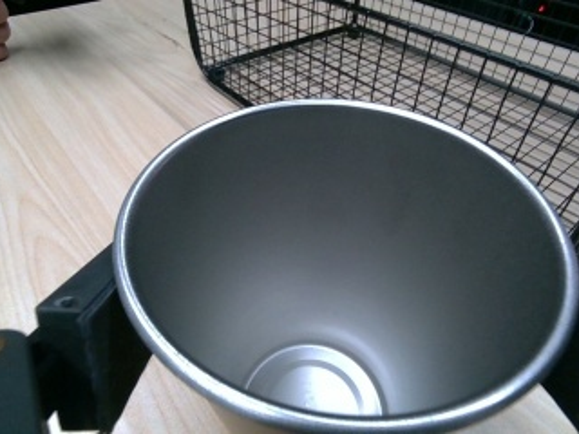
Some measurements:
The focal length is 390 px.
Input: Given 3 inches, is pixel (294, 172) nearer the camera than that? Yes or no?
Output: No.
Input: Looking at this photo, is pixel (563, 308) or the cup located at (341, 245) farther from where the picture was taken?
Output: The cup located at (341, 245).
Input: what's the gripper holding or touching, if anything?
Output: looks like the metal cup, by its rim or side
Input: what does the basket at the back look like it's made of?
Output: It looks like black metal wire mesh.
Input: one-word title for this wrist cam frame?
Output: Cup
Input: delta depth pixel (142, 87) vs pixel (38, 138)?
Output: Roughly 2.3 inches.
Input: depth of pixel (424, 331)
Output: Roughly 4.1 inches.
